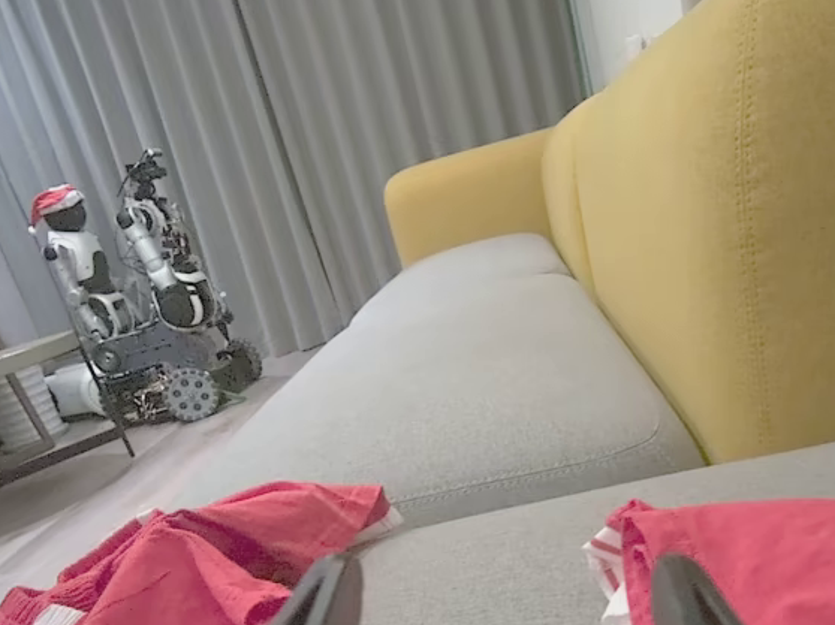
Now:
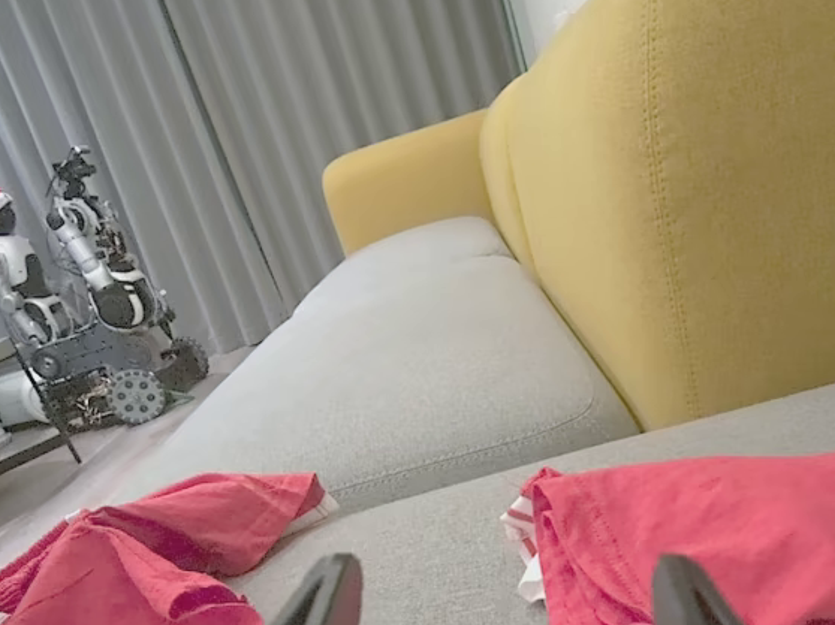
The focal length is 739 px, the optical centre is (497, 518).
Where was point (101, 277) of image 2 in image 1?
[164, 276]
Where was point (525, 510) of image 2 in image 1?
[612, 541]
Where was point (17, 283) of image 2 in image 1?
[83, 278]
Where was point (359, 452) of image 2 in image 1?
[421, 465]
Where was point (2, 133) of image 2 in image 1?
[78, 133]
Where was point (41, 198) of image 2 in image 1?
[112, 197]
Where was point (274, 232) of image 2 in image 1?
[333, 241]
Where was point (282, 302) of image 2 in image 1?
[336, 309]
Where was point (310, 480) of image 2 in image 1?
[377, 493]
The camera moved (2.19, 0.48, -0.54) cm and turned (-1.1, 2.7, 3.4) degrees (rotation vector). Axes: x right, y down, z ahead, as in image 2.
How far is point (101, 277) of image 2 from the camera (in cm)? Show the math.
Same point in image 1: (164, 276)
Lens distortion: small
Without the rotation = (164, 276) rotated by (1.1, -2.7, -3.4) degrees = (104, 276)
Shift in x = 104 - 101 = 3 px, too small to triangulate
Depth by eye: about 270.2 cm
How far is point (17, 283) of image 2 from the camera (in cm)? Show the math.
Same point in image 1: (83, 278)
Lens distortion: small
Without the rotation = (83, 278) rotated by (1.1, -2.7, -3.4) degrees = (19, 282)
Shift in x = 19 - 17 = 2 px, too small to triangulate
Depth by eye: about 319.1 cm
